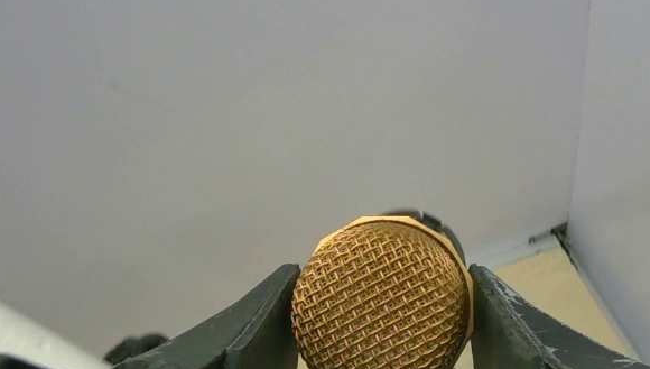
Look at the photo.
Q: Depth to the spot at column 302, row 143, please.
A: Approximately 0.527 m
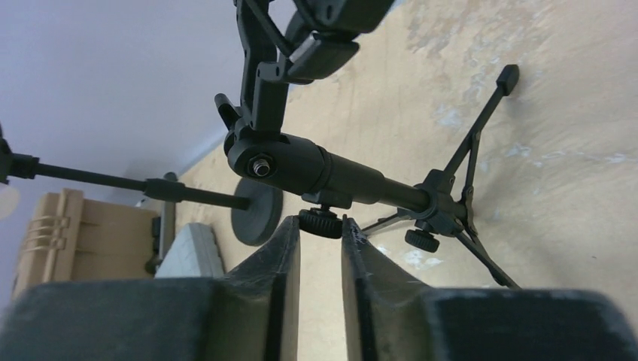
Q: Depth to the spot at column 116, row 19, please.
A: Approximately 0.365 m
